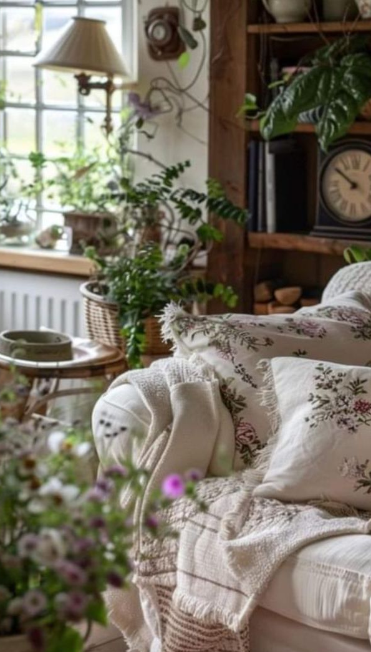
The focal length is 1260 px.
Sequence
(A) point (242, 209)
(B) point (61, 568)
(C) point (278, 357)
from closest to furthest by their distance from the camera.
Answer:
(B) point (61, 568) → (C) point (278, 357) → (A) point (242, 209)

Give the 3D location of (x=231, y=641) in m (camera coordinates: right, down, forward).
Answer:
(0.09, 0.63, 2.49)

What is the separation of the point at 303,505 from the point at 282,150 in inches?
70.6

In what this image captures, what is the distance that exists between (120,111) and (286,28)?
928 mm

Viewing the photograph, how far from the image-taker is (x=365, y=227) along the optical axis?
155 inches

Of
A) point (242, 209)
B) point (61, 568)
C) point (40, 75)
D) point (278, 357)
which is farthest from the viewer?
point (40, 75)

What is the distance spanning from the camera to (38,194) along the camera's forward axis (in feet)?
16.7

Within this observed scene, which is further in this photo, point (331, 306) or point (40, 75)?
point (40, 75)

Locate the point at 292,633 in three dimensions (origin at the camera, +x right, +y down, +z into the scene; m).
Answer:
(0.21, 0.59, 2.42)

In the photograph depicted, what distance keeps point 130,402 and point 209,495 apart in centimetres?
29

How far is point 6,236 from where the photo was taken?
16.4 ft

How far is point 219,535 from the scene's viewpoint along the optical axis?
2.50 metres

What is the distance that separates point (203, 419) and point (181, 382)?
108mm

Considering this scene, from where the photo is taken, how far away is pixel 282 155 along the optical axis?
13.5ft

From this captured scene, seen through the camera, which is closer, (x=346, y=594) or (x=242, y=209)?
(x=346, y=594)

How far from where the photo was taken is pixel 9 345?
340 centimetres

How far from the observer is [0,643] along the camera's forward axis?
149 centimetres

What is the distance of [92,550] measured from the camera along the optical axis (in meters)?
1.39

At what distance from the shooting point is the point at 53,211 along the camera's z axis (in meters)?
5.04

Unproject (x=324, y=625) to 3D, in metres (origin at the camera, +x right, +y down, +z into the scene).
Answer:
(0.26, 0.56, 2.34)

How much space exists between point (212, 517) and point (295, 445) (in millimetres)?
245

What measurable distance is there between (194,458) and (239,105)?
173cm

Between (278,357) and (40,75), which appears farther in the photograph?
(40,75)
